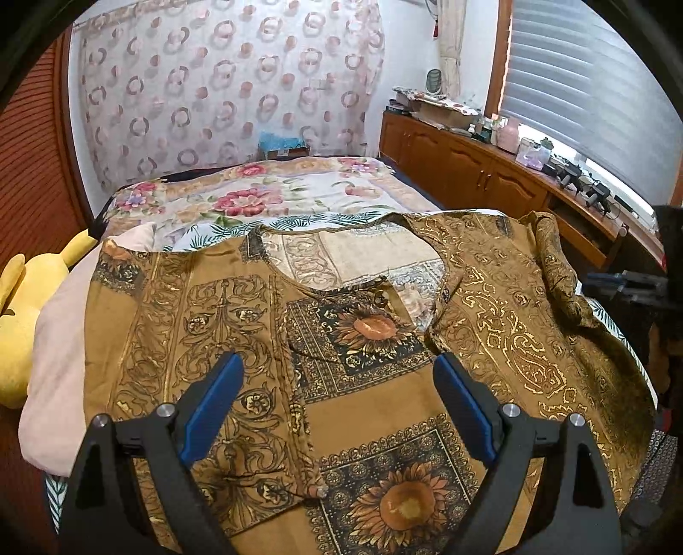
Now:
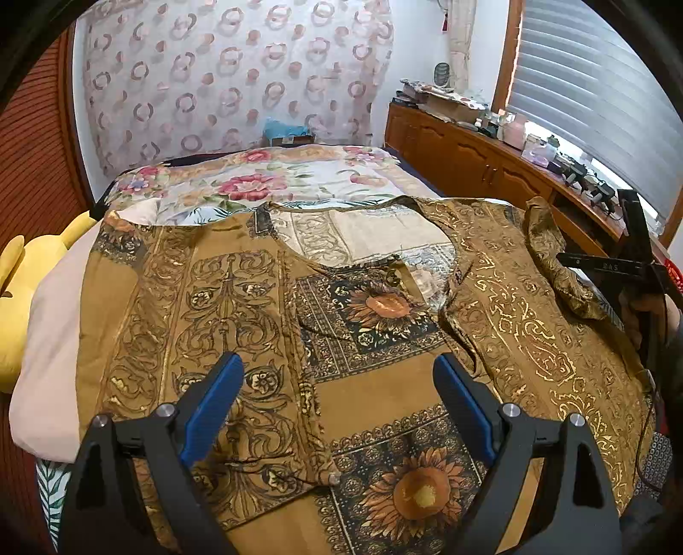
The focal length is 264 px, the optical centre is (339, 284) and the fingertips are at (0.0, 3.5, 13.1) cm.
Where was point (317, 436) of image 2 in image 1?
[306, 453]
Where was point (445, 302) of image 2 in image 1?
[431, 322]
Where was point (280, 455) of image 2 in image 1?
[273, 470]
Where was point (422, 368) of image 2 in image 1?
[408, 387]
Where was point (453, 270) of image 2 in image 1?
[441, 288]
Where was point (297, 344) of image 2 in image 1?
[288, 368]
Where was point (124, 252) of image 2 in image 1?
[122, 280]
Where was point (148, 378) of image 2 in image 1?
[151, 401]
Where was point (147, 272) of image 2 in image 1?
[146, 299]
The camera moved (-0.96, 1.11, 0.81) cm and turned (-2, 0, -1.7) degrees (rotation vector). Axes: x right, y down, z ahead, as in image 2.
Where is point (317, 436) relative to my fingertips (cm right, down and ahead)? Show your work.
Match in image 1: (306, 453)
Lens distortion: too large to triangulate
Depth ~ 11.7 cm
Right of the camera ~ -1.1 cm
Down from the camera ~ 7.7 cm
Offset = (right, down, depth) - fingertips = (-1.1, 7.7, 11.7) - (0.0, 3.5, 13.1) = (-1.1, 4.2, -1.4) cm
Would closing now pinch that exact spot? no
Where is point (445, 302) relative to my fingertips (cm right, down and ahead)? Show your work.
Match in image 1: (431, 322)
Lens distortion: too large to triangulate
Depth ~ 18.4 cm
Right of the camera ~ 7.9 cm
Down from the camera ~ 1.4 cm
Offset = (right, down, depth) - fingertips = (7.9, 1.4, 18.4) - (0.0, 3.5, 13.1) = (7.9, -2.1, 5.3) cm
Would closing now pinch that exact spot? no
